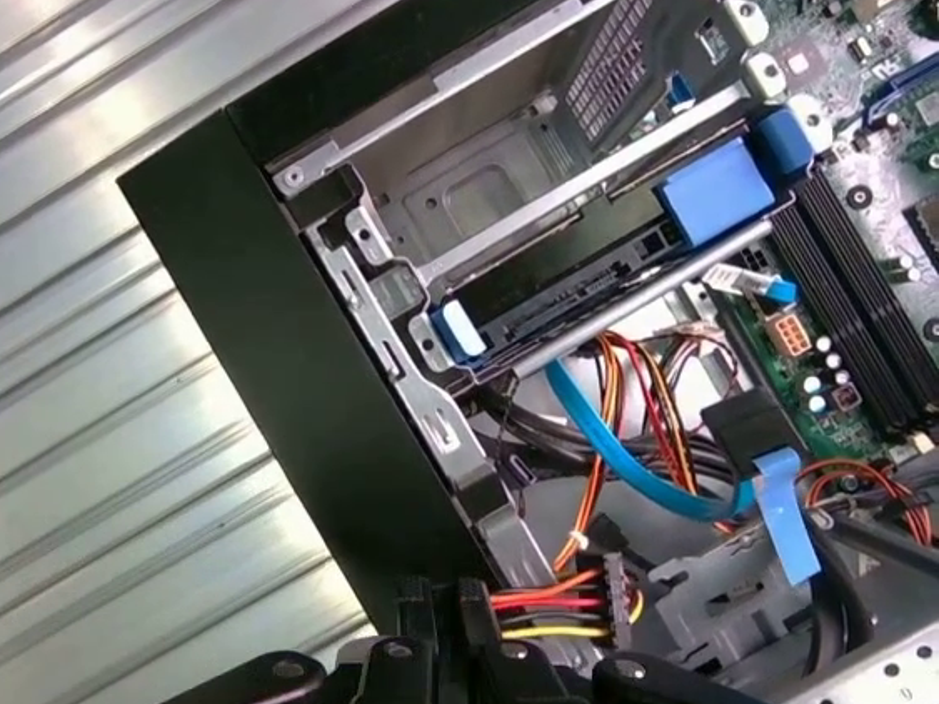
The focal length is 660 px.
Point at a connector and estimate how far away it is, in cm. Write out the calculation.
Location: (784, 329)
Opposite edges: (779, 316), (799, 356)
Apparent size = √((799 - 779)² + (356 - 316)²) = 45 px
Physical size ≈ 2.2 cm
Distance = focal length × physical size / apparent size = 660 × 2.2 / 45 = 32.3 cm
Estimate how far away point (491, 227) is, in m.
0.191
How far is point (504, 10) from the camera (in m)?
0.171
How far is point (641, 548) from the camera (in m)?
0.339
